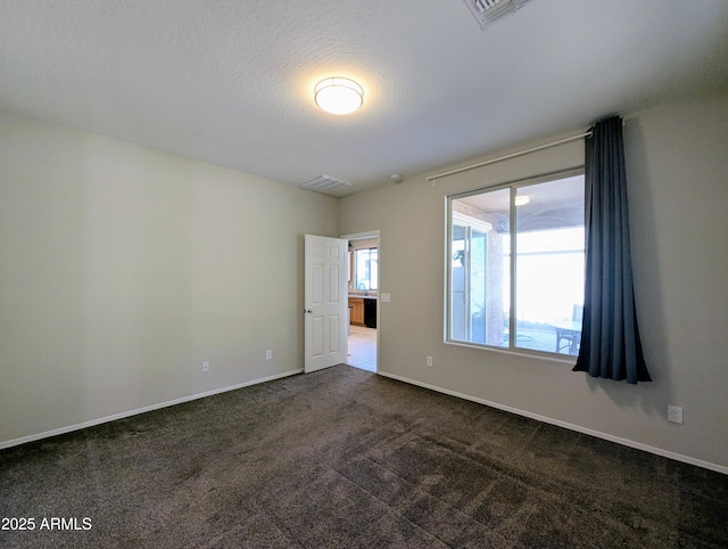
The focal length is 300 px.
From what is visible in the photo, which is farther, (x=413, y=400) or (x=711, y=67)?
(x=413, y=400)

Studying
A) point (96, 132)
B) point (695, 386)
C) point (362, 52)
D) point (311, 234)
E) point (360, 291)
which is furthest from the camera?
point (360, 291)

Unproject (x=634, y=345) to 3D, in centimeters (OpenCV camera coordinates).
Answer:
(213, 56, 239)

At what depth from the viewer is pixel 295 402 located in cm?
339

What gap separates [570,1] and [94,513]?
385cm

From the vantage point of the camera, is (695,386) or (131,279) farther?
(131,279)

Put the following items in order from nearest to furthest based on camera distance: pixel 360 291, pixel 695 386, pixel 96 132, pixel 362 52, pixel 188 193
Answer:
pixel 362 52, pixel 695 386, pixel 96 132, pixel 188 193, pixel 360 291

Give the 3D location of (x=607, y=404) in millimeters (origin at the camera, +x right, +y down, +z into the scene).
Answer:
(2107, 1125, 2611)

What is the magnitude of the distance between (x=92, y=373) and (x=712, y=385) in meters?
5.15

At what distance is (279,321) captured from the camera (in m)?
4.33

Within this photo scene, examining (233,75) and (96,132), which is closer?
(233,75)

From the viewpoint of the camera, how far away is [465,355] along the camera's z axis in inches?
139

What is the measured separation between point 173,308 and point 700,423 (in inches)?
189

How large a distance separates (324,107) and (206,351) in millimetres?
3006

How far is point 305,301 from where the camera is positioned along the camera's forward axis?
4504 millimetres

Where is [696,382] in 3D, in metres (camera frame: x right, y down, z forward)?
(2.48, 0.80, 2.25)

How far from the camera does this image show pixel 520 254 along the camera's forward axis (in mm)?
3256

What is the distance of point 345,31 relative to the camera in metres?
1.73

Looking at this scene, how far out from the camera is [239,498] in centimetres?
189

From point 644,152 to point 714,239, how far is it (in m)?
0.84

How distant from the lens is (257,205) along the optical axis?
161 inches

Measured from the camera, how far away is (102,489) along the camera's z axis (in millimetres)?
1980

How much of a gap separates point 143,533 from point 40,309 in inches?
86.2
